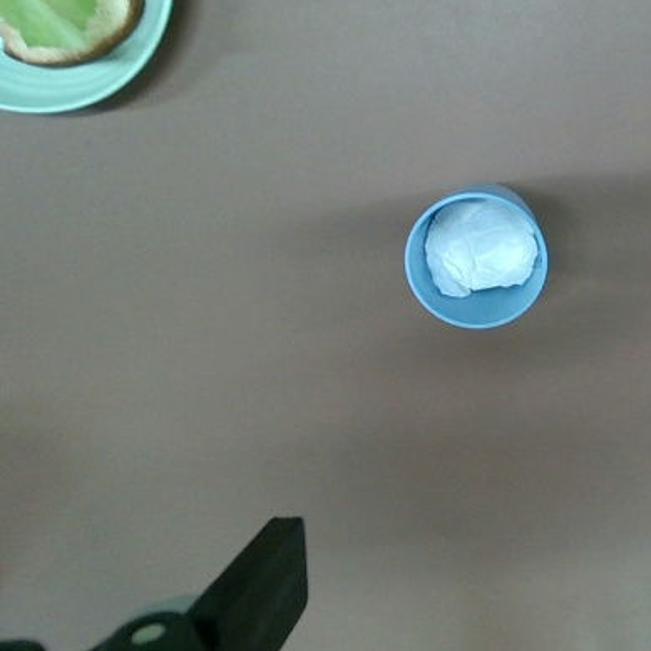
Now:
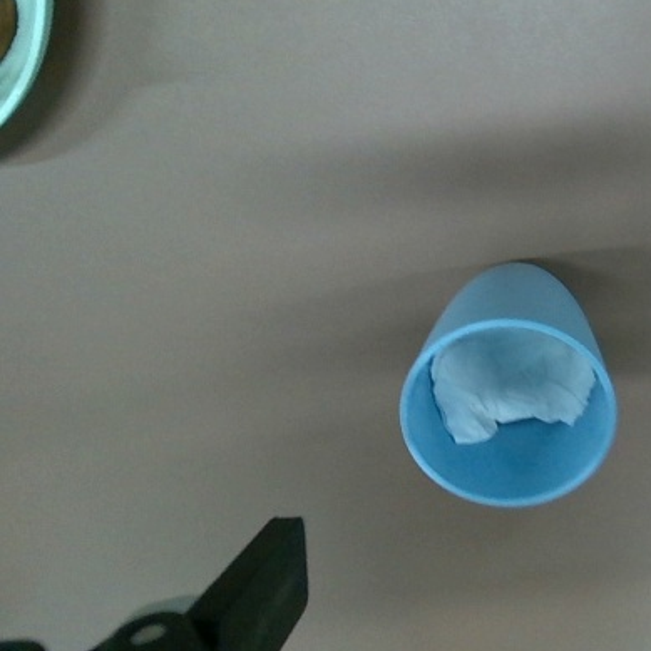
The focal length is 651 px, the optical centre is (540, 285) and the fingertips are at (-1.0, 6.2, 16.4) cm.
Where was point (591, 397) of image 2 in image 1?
[535, 264]
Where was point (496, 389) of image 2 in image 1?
[470, 264]
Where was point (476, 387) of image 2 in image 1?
[455, 261]
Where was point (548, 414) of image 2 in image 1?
[506, 281]
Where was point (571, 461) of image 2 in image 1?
[520, 303]
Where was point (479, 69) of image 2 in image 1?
[462, 45]
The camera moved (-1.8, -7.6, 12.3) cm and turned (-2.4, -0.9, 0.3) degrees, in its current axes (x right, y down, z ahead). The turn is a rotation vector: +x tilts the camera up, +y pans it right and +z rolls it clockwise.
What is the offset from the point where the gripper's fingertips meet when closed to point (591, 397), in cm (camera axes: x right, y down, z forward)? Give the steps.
Same point in image 1: (535, 264)
Lens distortion: small
Corrected for the turn = (535, 264) rotated by (2.4, 0.9, -0.3) degrees = (545, 237)
Parallax in y = 237 - 397 = -160 px
Pixels from centre = 237 - 285 = -48 px
Depth = (focal length * move down - pixels from centre * move ahead) / parallax = (651 * (-7.6) - (-48) * 12.3) / (-160) = (-4947.6 - (-590.4)) / (-160) = -4357.2 / (-160) = 27.2 cm
Right of the camera = (x - centre x) * depth / focal length = (591 - 540) * 27.2 / 651 = 2.1 cm
Down from the camera = (y - centre y) * depth / focal length = (397 - 285) * 27.2 / 651 = 4.7 cm
Offset = (right, down, depth) - fingertips = (2.1, 4.7, 27.2) - (-1.0, 6.2, 16.4) = (3.1, -1.5, 10.8) cm
Between the fingers? no
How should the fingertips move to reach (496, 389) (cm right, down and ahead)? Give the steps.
Same point in image 1: (470, 264)
Lens distortion: small
Corrected for the turn = (470, 264) rotated by (2.4, 0.9, -0.3) degrees = (480, 237)
Parallax in y = 237 - 389 = -152 px
Pixels from centre = 237 - 285 = -48 px
Depth = (focal length * move down - pixels from centre * move ahead) / parallax = (651 * (-7.6) - (-48) * 12.3) / (-152) = (-4947.6 - (-590.4)) / (-152) = -4357.2 / (-152) = 28.7 cm
Right of the camera = (x - centre x) * depth / focal length = (496 - 540) * 28.7 / 651 = -1.9 cm
Down from the camera = (y - centre y) * depth / focal length = (389 - 285) * 28.7 / 651 = 4.6 cm
Offset = (right, down, depth) - fingertips = (-1.9, 4.6, 28.7) - (-1.0, 6.2, 16.4) = (-0.9, -1.6, 12.3) cm
Between the fingers? no
